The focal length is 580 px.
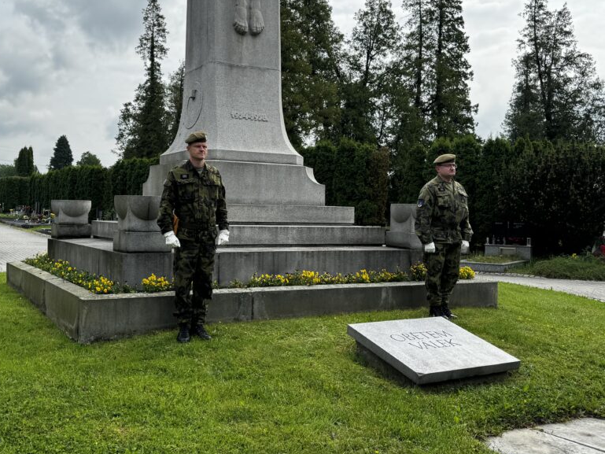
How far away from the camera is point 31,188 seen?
159ft

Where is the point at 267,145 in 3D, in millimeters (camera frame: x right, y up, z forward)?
(-540, 1254, 8814)

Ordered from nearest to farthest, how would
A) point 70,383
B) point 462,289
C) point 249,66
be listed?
point 70,383 < point 462,289 < point 249,66

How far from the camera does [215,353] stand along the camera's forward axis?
4.92 m

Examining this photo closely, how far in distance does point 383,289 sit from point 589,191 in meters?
12.3

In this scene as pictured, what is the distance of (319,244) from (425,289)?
1.64m

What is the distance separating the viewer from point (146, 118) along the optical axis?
128 ft

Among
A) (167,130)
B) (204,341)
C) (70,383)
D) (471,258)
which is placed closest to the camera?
(70,383)

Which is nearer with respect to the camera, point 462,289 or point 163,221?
point 163,221

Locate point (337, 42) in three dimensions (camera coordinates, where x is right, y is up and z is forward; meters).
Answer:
(2.00, 10.80, 33.28)

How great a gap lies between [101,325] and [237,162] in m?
3.51

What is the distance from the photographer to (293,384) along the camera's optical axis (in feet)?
14.3

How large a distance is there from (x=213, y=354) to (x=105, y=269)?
226cm

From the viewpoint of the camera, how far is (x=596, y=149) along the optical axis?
56.3 feet

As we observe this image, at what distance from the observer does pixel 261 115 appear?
29.0 feet

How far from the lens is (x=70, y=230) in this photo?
30.0ft

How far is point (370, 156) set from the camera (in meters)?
21.9

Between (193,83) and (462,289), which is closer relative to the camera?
(462,289)

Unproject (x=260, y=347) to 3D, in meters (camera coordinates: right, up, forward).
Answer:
(-0.38, -1.05, 5.12)

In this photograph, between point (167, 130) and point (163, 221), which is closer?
point (163, 221)

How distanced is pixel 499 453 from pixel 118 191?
1196 inches

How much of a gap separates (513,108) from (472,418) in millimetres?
37296

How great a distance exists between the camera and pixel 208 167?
5557 mm
